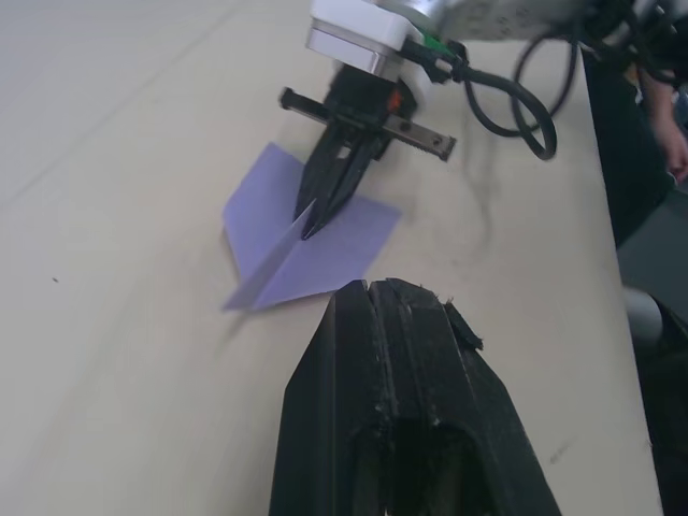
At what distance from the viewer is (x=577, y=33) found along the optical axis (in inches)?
10.77

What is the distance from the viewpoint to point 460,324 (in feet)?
0.242

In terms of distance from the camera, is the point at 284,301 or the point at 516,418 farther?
the point at 284,301

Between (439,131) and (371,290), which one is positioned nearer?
(371,290)

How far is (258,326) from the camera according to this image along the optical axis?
7.90 inches

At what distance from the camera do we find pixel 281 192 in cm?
25.5

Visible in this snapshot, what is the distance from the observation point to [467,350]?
2.67 inches

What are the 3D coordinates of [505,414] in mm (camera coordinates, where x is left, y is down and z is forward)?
(-24, 23, 61)

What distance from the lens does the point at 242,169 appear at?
10.65 inches

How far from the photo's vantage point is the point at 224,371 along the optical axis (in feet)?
0.614

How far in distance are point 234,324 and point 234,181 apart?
0.102m

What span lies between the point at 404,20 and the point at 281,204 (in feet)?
0.380

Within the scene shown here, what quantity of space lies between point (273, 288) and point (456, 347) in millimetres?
160

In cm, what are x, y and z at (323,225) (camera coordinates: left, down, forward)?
(1.2, -1.8, 23.7)

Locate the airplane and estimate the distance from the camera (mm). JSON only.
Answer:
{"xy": [346, 239], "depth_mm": 237}

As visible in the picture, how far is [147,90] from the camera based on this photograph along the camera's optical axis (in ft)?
1.158

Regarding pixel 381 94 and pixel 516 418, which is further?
pixel 381 94

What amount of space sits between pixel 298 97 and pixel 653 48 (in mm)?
243
